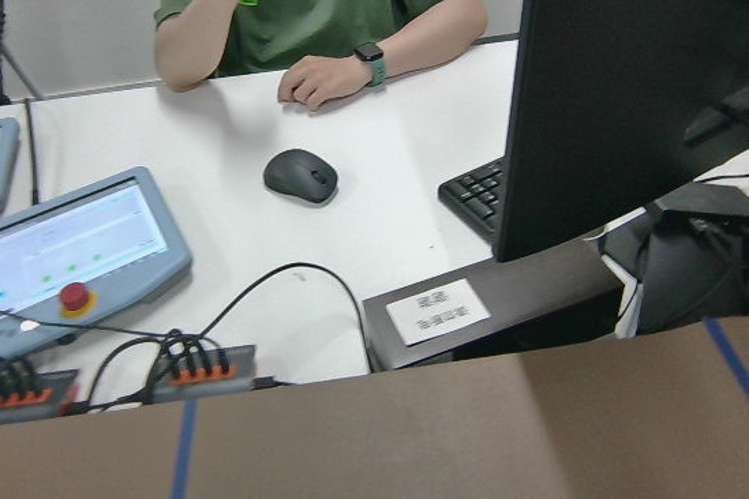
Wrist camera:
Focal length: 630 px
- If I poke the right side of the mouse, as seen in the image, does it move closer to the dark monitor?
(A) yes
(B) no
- (B)
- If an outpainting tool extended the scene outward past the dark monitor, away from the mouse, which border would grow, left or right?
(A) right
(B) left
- (A)
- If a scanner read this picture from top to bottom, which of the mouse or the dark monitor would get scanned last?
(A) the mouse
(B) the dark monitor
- (A)
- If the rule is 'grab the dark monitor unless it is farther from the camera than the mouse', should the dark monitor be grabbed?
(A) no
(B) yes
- (B)
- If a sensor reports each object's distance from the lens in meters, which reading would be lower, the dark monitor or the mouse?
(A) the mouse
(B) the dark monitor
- (B)
